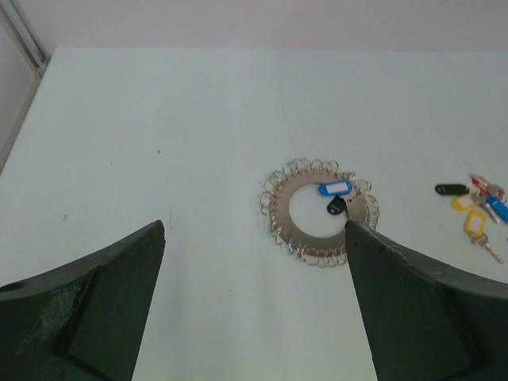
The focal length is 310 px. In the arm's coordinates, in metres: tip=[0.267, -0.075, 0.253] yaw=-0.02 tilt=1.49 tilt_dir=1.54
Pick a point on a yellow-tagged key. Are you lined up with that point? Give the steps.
Yellow-tagged key: at (477, 218)
Spot straight below the gripper: (242, 329)
Gap right in the picture ≈ 0.333 m
Gap up in the picture ≈ 0.147 m
Picture right, in the arm's axes = (cos(yaw), sin(yaw)) = (cos(-0.02), sin(-0.02)) = (1.000, -0.020)
Picture up, in the arm's axes = (-sin(yaw), cos(yaw)) = (0.020, 1.000)
Move = gap right × picture right + gap up × picture up = 0.333 × (1.000, -0.020) + 0.147 × (0.020, 1.000) = (0.336, 0.140) m
Target = tip + move = (0.267, -0.075) + (0.336, 0.140) = (0.603, 0.065) m
Length of the move = √(0.336² + 0.140²) = 0.364 m
Lined up (within 0.02 m)? 0.364 ≥ 0.02, so no
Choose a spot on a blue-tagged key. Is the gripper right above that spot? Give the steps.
Blue-tagged key: at (336, 188)
Spot straight below the gripper: (242, 329)
Gap right in the picture ≈ 0.131 m
Gap up in the picture ≈ 0.188 m
Picture right, in the arm's axes = (cos(yaw), sin(yaw)) = (cos(-0.02), sin(-0.02)) = (1.000, -0.020)
Picture up, in the arm's axes = (-sin(yaw), cos(yaw)) = (0.020, 1.000)
Move = gap right × picture right + gap up × picture up = 0.131 × (1.000, -0.020) + 0.188 × (0.020, 1.000) = (0.135, 0.185) m
Target = tip + move = (0.267, -0.075) + (0.135, 0.185) = (0.402, 0.110) m
Length of the move = √(0.135² + 0.185²) = 0.229 m
Lined up (within 0.02 m)? 0.229 ≥ 0.02, so no
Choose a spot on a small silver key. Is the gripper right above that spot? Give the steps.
Small silver key: at (482, 241)
Spot straight below the gripper: (242, 329)
Gap right in the picture ≈ 0.328 m
Gap up in the picture ≈ 0.113 m
Picture right, in the arm's axes = (cos(yaw), sin(yaw)) = (cos(-0.02), sin(-0.02)) = (1.000, -0.020)
Picture up, in the arm's axes = (-sin(yaw), cos(yaw)) = (0.020, 1.000)
Move = gap right × picture right + gap up × picture up = 0.328 × (1.000, -0.020) + 0.113 × (0.020, 1.000) = (0.330, 0.106) m
Target = tip + move = (0.267, -0.075) + (0.330, 0.106) = (0.597, 0.031) m
Length of the move = √(0.330² + 0.106²) = 0.347 m
Lined up (within 0.02 m)? 0.347 ≥ 0.02, so no
